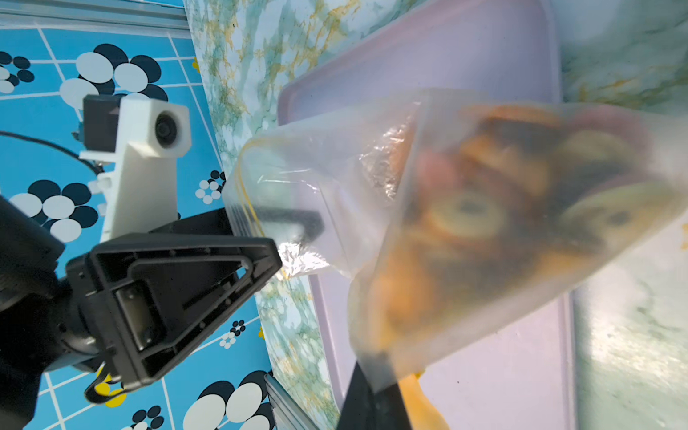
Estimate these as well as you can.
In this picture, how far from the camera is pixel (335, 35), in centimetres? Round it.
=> Pixel (335, 35) sits about 24 cm away.
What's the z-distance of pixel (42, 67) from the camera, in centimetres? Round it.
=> That's 49 cm.
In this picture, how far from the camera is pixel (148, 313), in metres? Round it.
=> About 0.16 m.
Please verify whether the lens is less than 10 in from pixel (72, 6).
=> no
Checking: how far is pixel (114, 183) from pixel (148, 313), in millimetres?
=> 75 mm
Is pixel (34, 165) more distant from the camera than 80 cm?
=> no
